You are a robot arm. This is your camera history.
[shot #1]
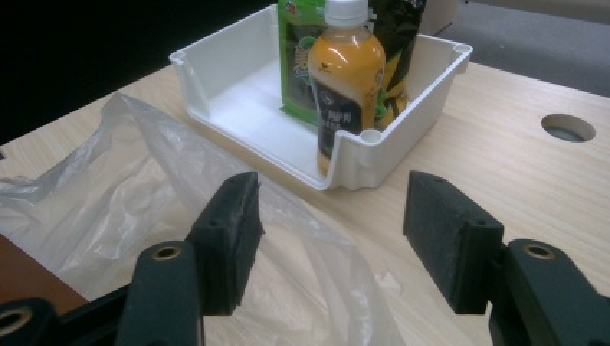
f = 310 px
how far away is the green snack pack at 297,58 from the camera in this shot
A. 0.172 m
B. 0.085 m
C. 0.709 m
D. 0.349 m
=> D. 0.349 m
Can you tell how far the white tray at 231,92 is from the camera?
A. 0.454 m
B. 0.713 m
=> A. 0.454 m
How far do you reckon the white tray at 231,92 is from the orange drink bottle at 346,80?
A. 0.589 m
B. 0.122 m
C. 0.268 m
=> C. 0.268 m
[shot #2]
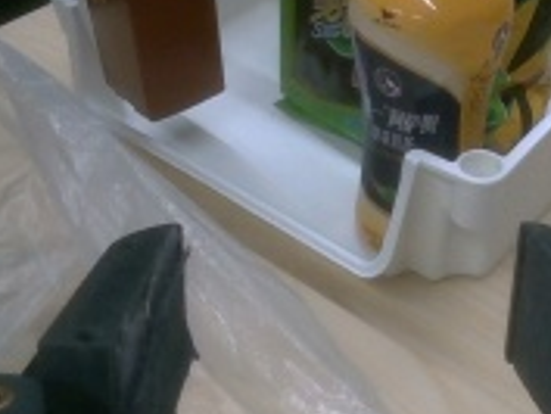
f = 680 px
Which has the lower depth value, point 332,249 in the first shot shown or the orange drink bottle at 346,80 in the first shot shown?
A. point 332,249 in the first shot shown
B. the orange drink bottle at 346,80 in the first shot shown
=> B. the orange drink bottle at 346,80 in the first shot shown
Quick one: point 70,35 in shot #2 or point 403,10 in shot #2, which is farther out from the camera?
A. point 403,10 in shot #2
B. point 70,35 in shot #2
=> B. point 70,35 in shot #2
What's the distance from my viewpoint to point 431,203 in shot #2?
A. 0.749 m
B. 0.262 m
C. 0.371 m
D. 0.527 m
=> B. 0.262 m
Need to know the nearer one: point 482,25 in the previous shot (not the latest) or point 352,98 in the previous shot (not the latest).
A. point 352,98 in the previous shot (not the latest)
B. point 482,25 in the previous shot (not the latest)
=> A. point 352,98 in the previous shot (not the latest)
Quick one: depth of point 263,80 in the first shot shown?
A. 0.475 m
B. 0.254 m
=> A. 0.475 m
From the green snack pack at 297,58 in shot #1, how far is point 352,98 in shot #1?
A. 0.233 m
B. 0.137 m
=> B. 0.137 m
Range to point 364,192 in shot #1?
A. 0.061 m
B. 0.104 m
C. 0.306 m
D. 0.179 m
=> C. 0.306 m
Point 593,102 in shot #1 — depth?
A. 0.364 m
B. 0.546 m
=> A. 0.364 m
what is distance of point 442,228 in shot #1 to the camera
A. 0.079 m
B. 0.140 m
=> A. 0.079 m
